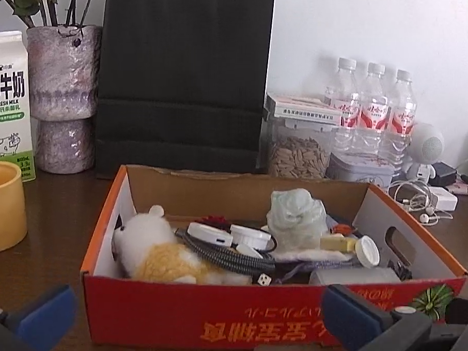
**Question:** Imagine wiping the image blank with a sideways stroke beginning at the right border. Does the plush toy vanish ahead of the centre point?
**Answer:** no

**Question:** Which edge of the photo, right or left, is the plush toy farther from?
**Answer:** right

